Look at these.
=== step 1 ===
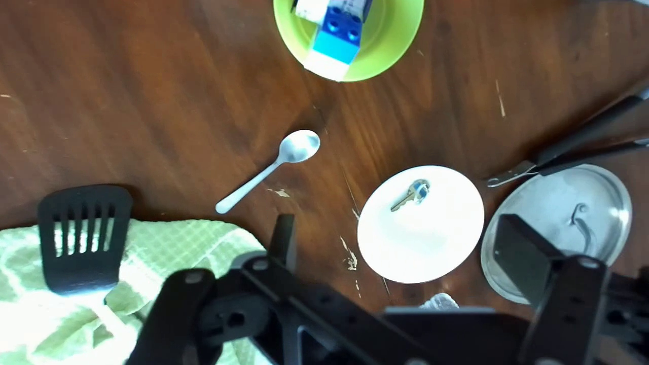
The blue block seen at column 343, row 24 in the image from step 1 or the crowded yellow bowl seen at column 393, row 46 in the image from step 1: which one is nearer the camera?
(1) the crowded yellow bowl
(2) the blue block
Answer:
2
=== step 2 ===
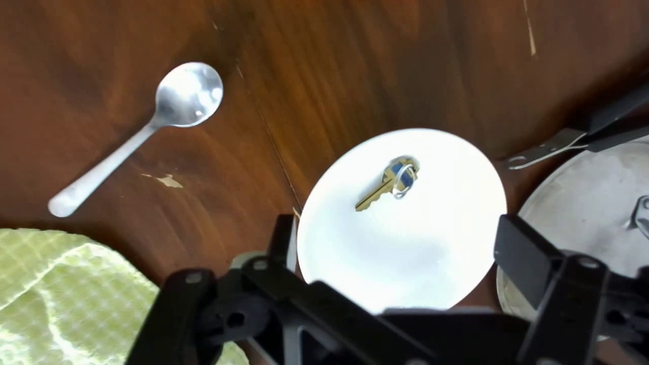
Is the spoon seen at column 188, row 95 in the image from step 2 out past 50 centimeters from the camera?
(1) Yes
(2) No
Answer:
2
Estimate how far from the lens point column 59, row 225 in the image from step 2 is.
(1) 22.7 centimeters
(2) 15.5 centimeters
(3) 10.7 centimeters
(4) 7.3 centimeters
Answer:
1
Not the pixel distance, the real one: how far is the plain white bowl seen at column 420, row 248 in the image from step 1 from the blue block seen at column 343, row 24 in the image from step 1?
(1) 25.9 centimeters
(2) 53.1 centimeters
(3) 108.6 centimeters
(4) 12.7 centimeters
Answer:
1
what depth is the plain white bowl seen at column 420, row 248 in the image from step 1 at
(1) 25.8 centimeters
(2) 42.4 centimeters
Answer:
2
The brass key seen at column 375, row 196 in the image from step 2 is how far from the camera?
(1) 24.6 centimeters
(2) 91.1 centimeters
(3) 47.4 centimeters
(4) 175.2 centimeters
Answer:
1
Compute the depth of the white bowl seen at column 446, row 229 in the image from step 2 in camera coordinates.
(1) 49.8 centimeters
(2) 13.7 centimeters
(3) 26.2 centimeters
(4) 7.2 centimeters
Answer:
3
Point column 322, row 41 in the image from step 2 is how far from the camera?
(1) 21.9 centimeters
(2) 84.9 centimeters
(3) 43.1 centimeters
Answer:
1
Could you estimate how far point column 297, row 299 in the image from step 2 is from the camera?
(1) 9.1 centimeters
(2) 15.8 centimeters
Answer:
1
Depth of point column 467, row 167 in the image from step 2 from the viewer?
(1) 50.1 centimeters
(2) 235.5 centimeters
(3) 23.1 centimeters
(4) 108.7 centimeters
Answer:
3
